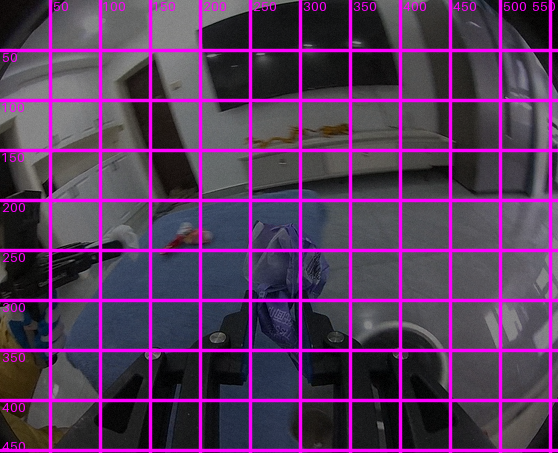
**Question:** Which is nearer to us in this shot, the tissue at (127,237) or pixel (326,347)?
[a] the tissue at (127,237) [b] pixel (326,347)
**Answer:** [b]

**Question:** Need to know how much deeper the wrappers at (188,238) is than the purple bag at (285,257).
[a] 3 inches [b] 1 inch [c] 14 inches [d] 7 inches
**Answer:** [c]

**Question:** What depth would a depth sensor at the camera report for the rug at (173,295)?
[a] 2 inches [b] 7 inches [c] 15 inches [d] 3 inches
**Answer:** [c]

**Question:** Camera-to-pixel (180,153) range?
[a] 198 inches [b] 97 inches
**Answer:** [b]

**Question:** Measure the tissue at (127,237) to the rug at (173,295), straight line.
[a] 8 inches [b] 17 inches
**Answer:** [a]

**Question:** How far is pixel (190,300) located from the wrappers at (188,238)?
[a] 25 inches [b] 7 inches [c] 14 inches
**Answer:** [b]

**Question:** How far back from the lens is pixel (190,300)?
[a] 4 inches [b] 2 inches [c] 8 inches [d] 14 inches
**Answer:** [d]

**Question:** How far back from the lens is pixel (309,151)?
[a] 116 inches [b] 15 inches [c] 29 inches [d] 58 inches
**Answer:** [d]

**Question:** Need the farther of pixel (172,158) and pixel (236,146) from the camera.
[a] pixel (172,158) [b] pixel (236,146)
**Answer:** [a]

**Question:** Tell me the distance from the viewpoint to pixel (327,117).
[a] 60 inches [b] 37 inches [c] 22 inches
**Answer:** [a]

